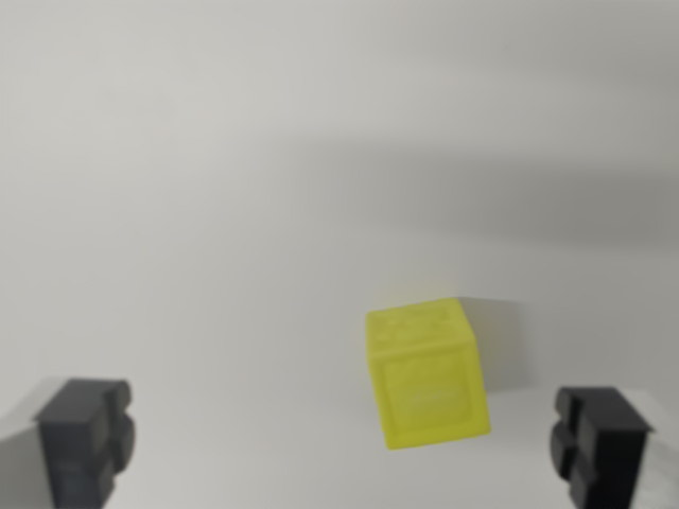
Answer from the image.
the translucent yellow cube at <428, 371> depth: 0.264 meters
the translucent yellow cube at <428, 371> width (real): 0.055 meters
